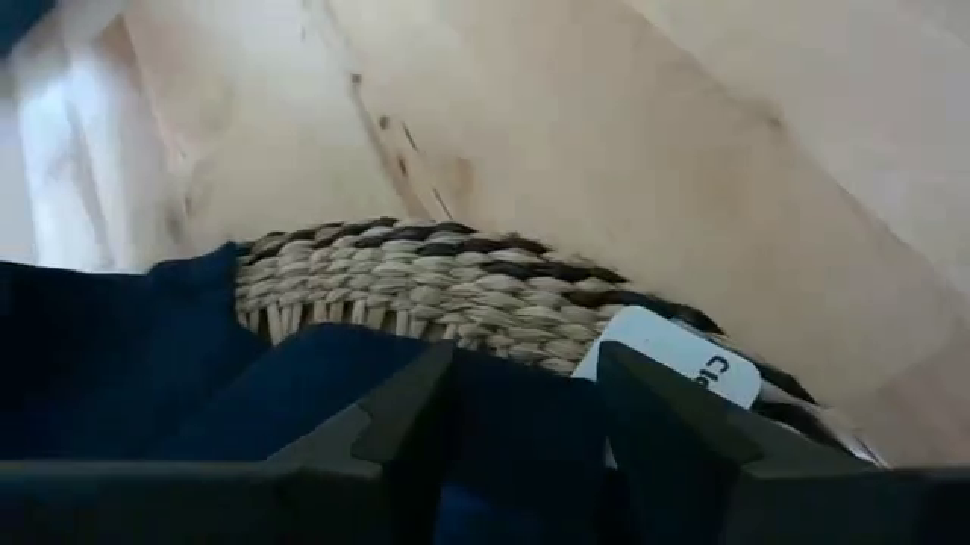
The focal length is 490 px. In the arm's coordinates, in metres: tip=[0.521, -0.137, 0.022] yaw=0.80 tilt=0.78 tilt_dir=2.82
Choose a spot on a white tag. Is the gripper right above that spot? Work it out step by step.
White tag: at (678, 348)
Where the gripper would land: (540, 365)
Offset right in the image ≈ 0.031 m
Offset up in the image ≈ 0.001 m
Image right, in the arm's axes = (cos(yaw), sin(yaw)) = (cos(0.80), sin(0.80)) = (0.697, 0.717)
Image up, in the arm's axes = (-sin(yaw), cos(yaw)) = (-0.717, 0.697)
Move = offset right × image right + offset up × image up = 0.031 × (0.697, 0.717) + 0.001 × (-0.717, 0.697) = (0.021, 0.023) m
Target = tip + move = (0.521, -0.137) + (0.021, 0.023) = (0.542, -0.114) m
Distance to move = √(0.021² + 0.023²) = 0.031 m
Lined up (within 0.02 m)? 0.031 ≥ 0.02, so no
